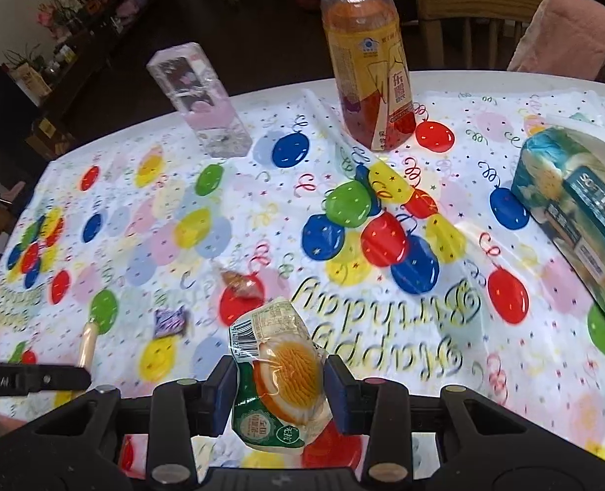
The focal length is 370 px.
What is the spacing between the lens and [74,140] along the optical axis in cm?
205.5

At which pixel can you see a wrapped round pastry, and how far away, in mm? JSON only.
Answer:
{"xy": [284, 382], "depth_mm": 124}

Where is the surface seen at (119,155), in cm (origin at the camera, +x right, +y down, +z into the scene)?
(-27.2, -14.2, 49.9)

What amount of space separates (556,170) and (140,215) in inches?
16.90

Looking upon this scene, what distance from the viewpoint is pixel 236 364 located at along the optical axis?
0.130 m

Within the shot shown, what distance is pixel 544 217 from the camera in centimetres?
26.5

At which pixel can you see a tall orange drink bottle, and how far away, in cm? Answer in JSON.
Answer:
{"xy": [371, 56], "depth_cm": 27.1}

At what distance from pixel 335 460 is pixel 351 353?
3.25 inches

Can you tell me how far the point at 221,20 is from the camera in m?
2.358

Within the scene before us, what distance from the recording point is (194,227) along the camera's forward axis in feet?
1.242

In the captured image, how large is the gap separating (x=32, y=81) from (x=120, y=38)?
113.4cm

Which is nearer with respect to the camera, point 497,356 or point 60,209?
point 497,356

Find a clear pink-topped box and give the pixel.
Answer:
[203, 100]

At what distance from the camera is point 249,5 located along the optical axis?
238.2 centimetres

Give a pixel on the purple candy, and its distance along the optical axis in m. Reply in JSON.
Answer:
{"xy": [171, 321], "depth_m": 0.321}

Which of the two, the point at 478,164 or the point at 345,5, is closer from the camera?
the point at 345,5

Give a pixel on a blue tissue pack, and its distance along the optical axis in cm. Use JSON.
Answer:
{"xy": [591, 214], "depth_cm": 20.5}

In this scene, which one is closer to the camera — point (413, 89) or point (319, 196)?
point (319, 196)

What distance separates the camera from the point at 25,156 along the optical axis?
71.76 inches

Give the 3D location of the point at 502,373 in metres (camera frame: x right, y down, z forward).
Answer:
(0.140, 0.084, 0.218)

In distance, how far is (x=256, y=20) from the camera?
7.173ft

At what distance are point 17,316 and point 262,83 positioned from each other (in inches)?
63.72

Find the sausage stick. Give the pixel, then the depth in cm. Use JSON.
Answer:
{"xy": [89, 350], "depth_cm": 33.2}
